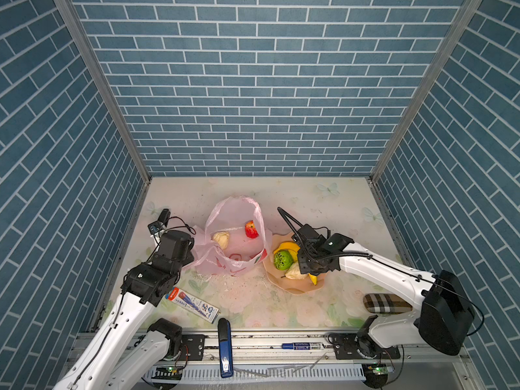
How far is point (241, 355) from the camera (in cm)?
74.1
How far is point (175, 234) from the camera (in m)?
0.570
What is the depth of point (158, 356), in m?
0.602
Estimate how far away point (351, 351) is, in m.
0.746
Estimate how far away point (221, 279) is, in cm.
89.7
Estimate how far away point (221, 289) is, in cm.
87.2
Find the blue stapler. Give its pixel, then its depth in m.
(225, 351), 0.713 m
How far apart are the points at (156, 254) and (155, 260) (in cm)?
1.4
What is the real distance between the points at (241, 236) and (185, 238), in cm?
47.5
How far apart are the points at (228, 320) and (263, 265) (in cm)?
21.5
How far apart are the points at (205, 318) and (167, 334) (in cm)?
17.8
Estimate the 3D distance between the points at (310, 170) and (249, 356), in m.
0.862
